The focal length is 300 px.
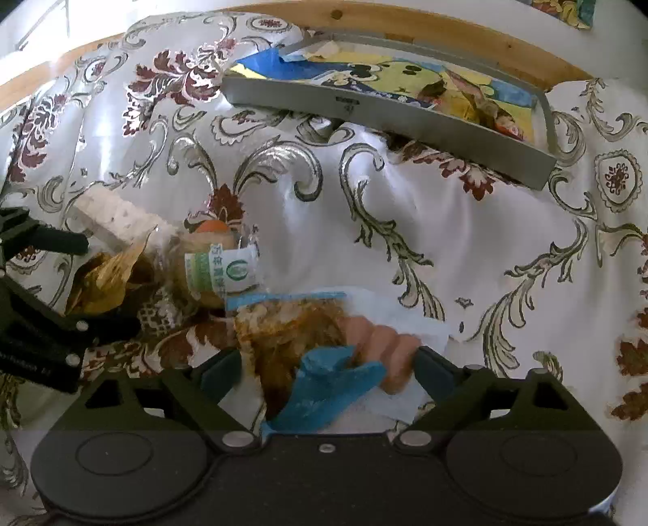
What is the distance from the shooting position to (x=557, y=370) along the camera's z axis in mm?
143

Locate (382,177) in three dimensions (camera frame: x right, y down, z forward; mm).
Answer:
(36, -68, 192)

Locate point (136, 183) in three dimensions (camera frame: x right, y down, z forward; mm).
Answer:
(-194, -97, 252)

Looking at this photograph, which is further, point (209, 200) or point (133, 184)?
point (133, 184)

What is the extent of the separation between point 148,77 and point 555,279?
0.489m

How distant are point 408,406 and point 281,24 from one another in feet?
1.700

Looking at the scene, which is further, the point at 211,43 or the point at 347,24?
the point at 347,24

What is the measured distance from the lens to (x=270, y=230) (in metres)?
0.218

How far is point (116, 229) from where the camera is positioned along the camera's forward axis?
19.5cm

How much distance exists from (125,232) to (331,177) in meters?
0.161

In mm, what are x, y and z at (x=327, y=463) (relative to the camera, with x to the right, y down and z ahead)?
(0, 35, 49)

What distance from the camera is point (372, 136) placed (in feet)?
0.725

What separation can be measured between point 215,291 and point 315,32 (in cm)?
48.1

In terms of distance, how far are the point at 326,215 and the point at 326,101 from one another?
0.407 feet

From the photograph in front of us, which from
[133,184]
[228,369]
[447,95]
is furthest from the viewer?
[447,95]

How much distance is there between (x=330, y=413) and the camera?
142 millimetres

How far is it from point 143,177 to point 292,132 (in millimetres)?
157

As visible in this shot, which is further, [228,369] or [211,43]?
[211,43]

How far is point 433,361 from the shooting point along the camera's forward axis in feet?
0.372

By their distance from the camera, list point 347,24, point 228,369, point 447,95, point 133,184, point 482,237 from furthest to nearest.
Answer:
1. point 347,24
2. point 447,95
3. point 133,184
4. point 482,237
5. point 228,369

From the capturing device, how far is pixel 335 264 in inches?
8.34

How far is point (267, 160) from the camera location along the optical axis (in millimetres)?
193

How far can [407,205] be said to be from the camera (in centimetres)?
19.3
